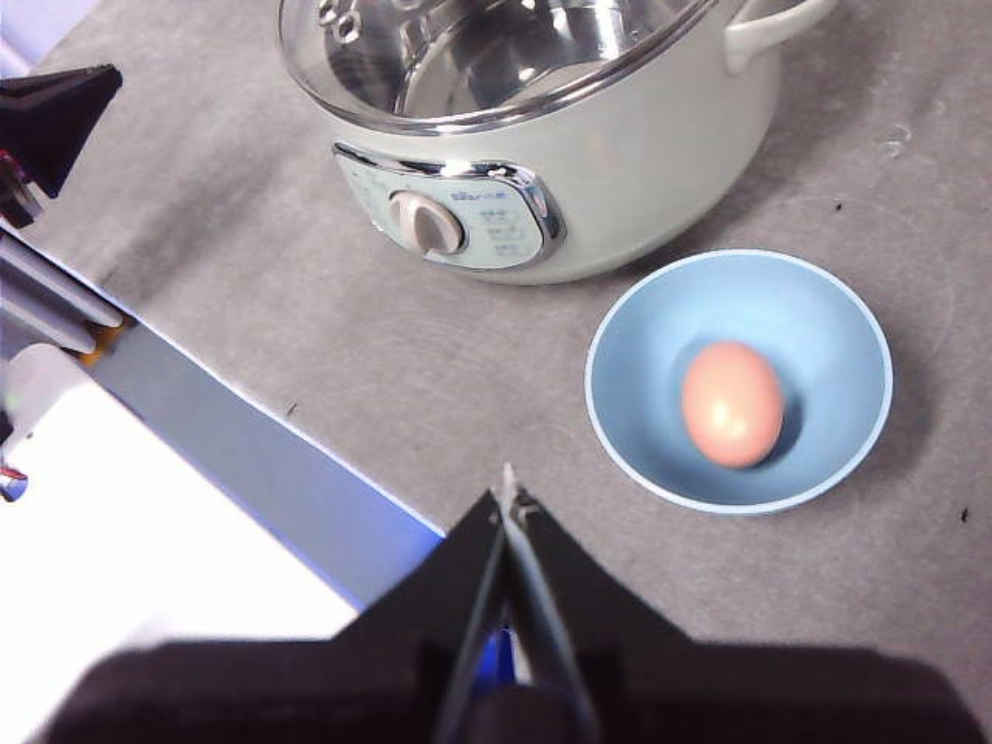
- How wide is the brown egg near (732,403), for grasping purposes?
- Roughly 4.4 centimeters.
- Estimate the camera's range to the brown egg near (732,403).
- 30.2 centimeters, roughly.
